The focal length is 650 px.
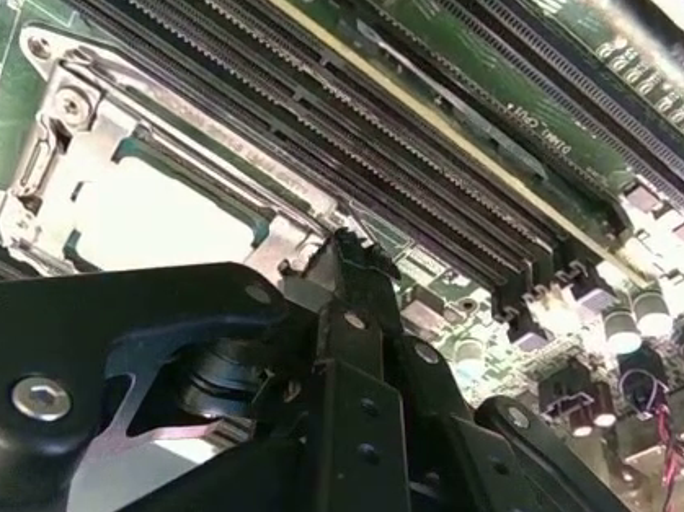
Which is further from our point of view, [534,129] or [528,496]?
[534,129]

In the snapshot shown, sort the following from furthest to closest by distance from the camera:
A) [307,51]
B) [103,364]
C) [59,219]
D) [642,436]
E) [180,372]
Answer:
1. [642,436]
2. [59,219]
3. [307,51]
4. [180,372]
5. [103,364]

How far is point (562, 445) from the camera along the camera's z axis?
116mm

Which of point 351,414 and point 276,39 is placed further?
point 276,39

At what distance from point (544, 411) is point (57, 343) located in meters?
0.150

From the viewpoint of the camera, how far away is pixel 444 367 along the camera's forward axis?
12.3cm

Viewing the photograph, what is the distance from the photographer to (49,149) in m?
0.160

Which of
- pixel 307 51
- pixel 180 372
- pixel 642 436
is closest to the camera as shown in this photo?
pixel 180 372

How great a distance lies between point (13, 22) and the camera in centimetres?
14.6

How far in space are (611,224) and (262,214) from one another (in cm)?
8.1

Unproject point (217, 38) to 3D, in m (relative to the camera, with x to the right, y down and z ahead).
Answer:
(-0.026, -0.046, 0.139)

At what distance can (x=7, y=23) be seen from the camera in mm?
146

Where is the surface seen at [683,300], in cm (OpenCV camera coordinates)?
(8.8, 1.2, 17.1)

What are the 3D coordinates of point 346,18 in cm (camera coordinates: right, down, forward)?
(0.1, -4.2, 11.7)

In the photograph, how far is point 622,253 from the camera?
0.451 feet

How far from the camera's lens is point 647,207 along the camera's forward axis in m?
0.153

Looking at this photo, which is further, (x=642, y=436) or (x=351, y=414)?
(x=642, y=436)

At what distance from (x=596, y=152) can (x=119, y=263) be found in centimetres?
12.5

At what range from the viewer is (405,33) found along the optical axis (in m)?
0.135

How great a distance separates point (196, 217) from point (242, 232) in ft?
0.040

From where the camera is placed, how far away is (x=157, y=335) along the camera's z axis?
91mm

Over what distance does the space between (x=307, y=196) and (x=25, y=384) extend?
102mm

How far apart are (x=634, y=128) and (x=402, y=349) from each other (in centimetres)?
6.3
